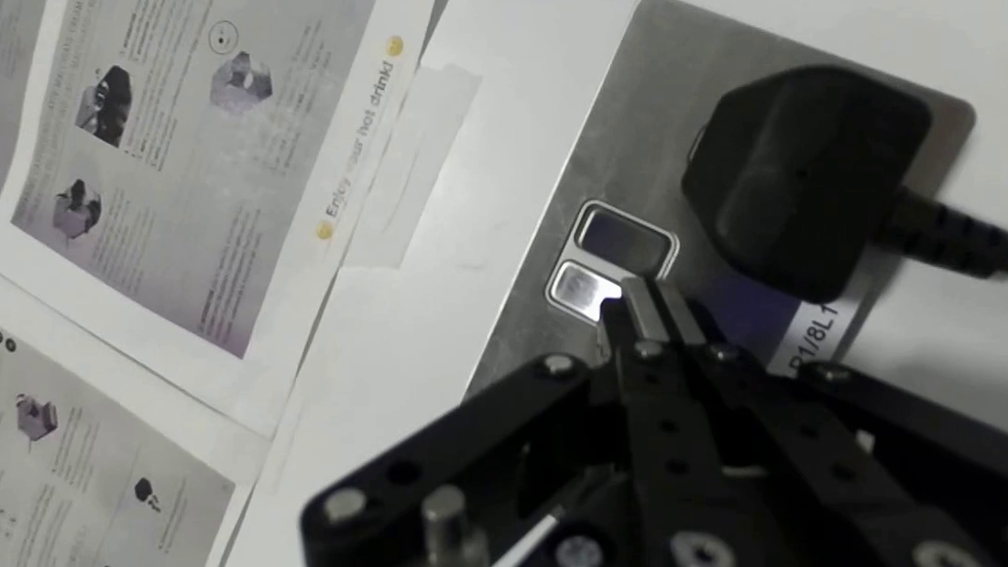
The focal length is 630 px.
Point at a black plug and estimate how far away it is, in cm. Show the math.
Location: (811, 138)
Opposite edges: (747, 275), (844, 69)
Size in the image = sqrt((844 - 747)**2 + (275 - 69)**2) = 228 px
Real size ~ 4.9 cm
Distance = focal length * real size / size in the image = 630 * 4.9 / 228 = 13.5 cm
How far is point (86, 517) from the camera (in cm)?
24.3
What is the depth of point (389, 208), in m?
0.198
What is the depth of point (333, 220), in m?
0.204
